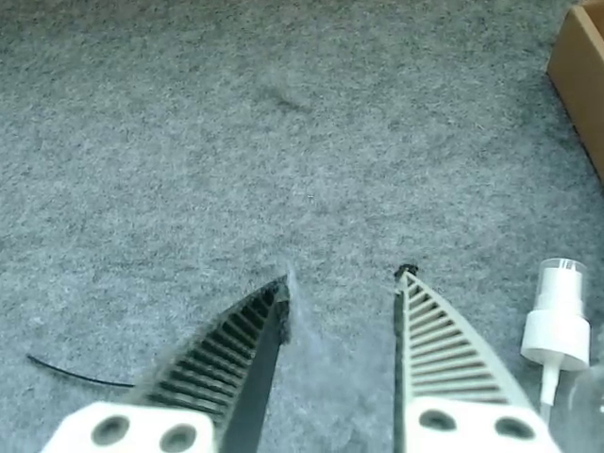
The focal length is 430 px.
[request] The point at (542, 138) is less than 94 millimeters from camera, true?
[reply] No.
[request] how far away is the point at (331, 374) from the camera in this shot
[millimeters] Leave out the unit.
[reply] 184
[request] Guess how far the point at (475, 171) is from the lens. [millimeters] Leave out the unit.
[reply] 216
